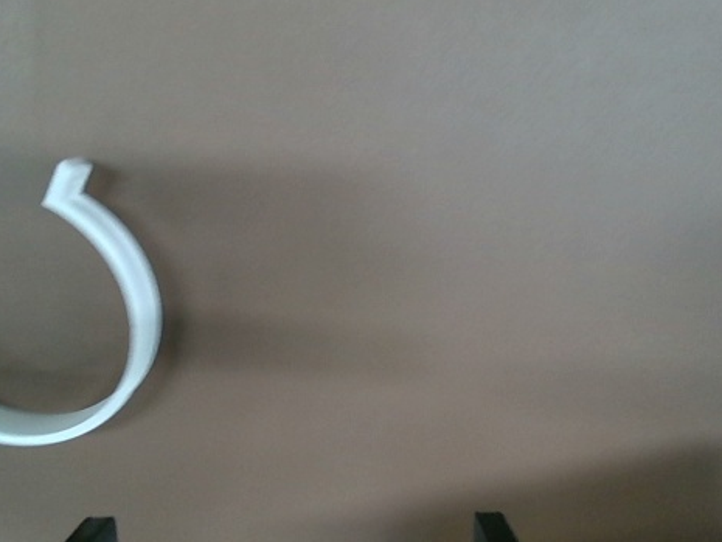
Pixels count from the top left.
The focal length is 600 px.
Depth reading at point (42, 469)? [inches] Roughly is fine.
15 inches

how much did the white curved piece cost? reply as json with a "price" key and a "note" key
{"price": null, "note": "can't tell the price from the photo"}

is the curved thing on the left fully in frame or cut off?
cut off by the left edge

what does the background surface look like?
it's a plain, smooth brownish-grey surface with soft shadows across it.

Please estimate how far point (562, 427) lies from the white curved clip at (143, 319). [inches] Roughly is fine.
10 inches

What's the z-distance of point (562, 427) from the camera? [inches] Roughly is fine.
15 inches

How much distance separates the camera from the white curved clip at (143, 319)? [inches] Roughly is fine.
13 inches

